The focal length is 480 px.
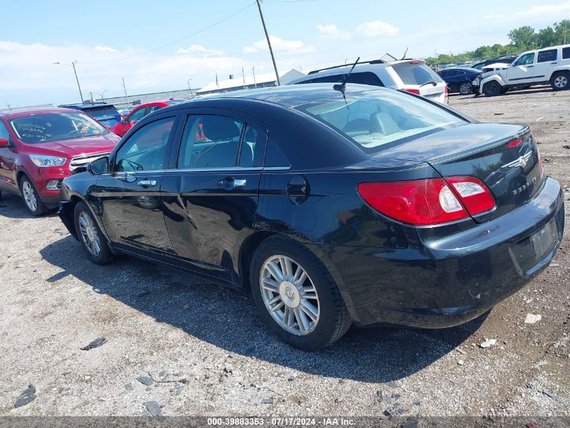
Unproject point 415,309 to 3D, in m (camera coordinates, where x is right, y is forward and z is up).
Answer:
(0.71, 2.63, -0.52)

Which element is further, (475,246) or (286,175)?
(286,175)

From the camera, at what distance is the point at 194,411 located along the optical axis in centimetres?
279

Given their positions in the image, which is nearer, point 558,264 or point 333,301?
point 333,301

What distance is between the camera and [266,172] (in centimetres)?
316

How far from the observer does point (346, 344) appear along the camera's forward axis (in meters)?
3.26

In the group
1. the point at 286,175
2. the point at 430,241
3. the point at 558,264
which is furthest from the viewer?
the point at 558,264

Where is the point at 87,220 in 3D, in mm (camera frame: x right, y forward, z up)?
(-2219, 5436, -68)

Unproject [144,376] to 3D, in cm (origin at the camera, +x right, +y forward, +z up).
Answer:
(-93, 321, -108)

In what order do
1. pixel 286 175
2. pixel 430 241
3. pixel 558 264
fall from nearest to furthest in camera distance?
pixel 430 241 → pixel 286 175 → pixel 558 264

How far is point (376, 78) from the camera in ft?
33.0

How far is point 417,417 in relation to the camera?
250 centimetres

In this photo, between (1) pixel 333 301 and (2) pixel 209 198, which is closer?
(1) pixel 333 301

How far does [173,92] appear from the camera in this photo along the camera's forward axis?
5090cm

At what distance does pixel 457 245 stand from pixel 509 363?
0.88 metres

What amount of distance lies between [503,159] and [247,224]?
1.63 metres

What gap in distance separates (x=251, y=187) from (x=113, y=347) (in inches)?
64.7

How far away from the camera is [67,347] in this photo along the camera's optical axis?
372 centimetres

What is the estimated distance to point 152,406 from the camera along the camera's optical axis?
2.89m

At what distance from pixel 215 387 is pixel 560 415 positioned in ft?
6.20

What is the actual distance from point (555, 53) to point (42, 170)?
2099 centimetres

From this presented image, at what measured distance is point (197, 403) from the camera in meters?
2.86

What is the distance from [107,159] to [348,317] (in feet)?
10.4
